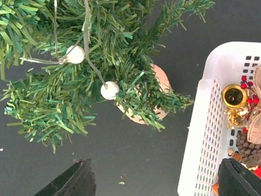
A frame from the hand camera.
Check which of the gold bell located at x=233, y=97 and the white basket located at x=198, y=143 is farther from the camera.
The gold bell.
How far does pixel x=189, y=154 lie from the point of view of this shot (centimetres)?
27.8 cm.
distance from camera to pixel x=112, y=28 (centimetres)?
15.7 cm.
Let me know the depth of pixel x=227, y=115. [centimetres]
34.7 cm.
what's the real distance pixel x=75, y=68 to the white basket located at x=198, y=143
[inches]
6.4 in.
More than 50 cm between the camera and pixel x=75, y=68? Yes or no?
No.
